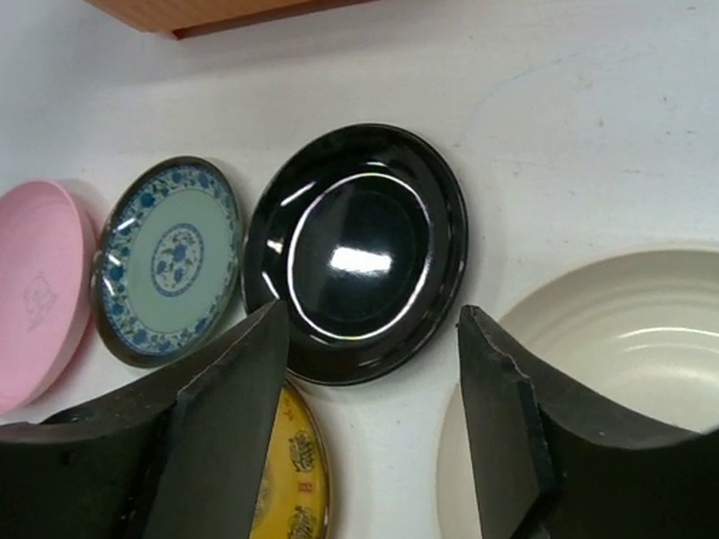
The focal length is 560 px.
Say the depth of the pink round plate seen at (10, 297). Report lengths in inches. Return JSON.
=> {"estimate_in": 20.3}
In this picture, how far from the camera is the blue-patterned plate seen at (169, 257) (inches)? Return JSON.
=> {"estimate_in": 16.3}
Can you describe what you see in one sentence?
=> I see my dark gripper fingers over a white surface holding several round dishes, including pink, blue-patterned, black, yellow and cream ones, with part of an orange-brown object at the top edge.
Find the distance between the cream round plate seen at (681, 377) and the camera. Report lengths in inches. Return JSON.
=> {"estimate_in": 8.9}
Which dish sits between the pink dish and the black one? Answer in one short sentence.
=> The dish with the blue floral pattern sits between them.
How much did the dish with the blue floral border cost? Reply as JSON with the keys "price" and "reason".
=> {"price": null, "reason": "I can't tell what it cost from a photo."}
